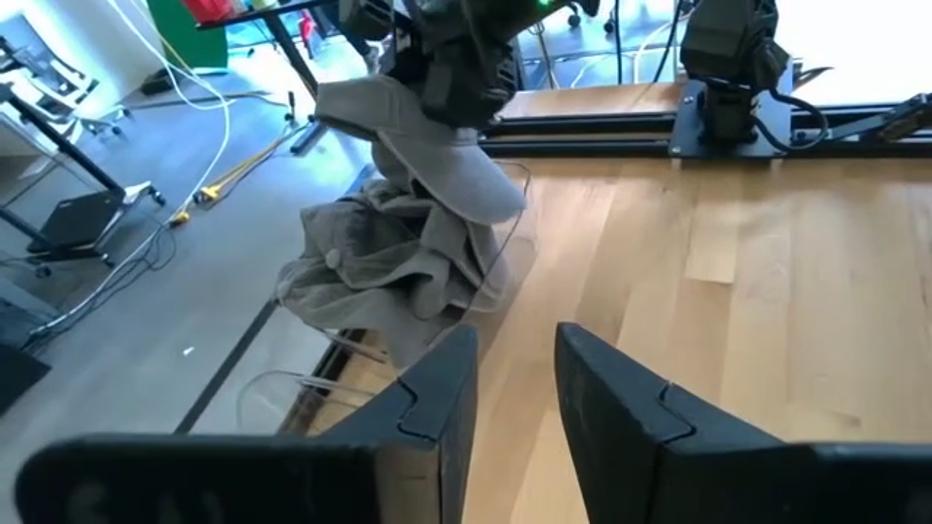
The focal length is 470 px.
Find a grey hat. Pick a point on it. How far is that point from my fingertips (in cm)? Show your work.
Where the fingertips would meet: at (514, 349), depth ≈ 11.0 cm
Grey hat: at (367, 106), depth ≈ 37.1 cm
Ahead = object depth - fingertip depth = 37.1 - 11.0 = 26.1 cm
Right of the fingertips ≈ -9.1 cm
Down from the fingertips ≈ -14.5 cm
Distance = √(ahead² + right² + down²) = √(26.1² + (-9.1)² + (-14.5)²) = 31.2 cm
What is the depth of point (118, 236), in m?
2.983
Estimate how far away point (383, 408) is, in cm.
6.6
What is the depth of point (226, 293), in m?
2.253
